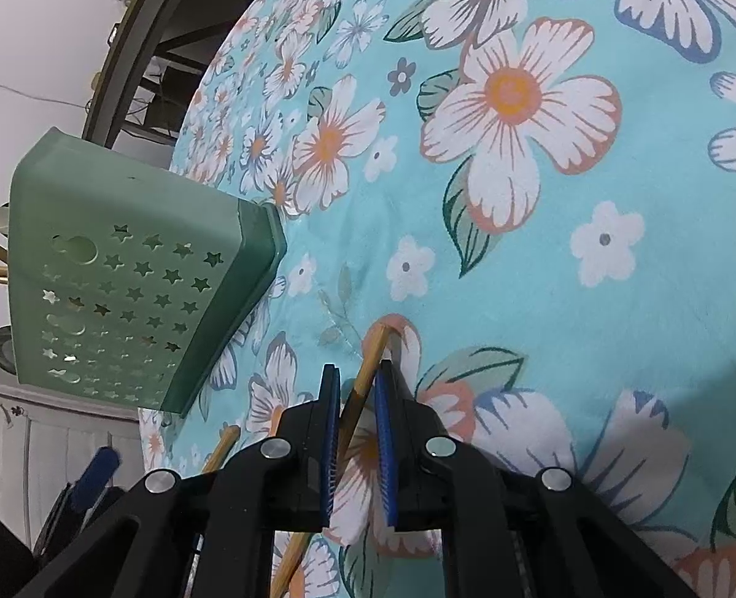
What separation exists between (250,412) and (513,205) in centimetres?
14.9

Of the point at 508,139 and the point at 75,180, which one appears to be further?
the point at 75,180

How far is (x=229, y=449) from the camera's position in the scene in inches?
7.05

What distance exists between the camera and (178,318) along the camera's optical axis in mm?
193

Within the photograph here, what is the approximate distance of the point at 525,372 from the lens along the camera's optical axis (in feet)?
0.256

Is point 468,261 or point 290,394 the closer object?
point 468,261

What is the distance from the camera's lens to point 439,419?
3.60 inches

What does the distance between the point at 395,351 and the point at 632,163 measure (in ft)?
0.266

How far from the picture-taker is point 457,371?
92 mm

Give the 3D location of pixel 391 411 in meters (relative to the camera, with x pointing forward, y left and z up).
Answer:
(0.092, -0.006, -0.028)

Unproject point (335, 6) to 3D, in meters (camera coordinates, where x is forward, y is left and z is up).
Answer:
(0.190, 0.019, 0.189)

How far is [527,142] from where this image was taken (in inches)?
3.40

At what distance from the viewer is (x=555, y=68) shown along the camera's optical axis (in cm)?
8.1

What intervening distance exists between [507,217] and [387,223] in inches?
1.76

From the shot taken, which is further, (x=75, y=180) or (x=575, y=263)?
(x=75, y=180)

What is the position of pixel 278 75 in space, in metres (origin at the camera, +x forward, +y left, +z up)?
(0.236, 0.064, 0.163)

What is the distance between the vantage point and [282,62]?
236mm

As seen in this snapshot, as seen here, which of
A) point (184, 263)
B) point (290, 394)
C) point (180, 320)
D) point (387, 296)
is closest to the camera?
point (387, 296)

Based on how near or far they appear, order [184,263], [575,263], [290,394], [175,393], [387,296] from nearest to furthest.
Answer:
1. [575,263]
2. [387,296]
3. [290,394]
4. [184,263]
5. [175,393]

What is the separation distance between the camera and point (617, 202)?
6.7 cm

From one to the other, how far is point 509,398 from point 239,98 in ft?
1.178

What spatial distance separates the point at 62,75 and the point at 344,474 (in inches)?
101.12

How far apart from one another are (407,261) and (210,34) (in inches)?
70.66
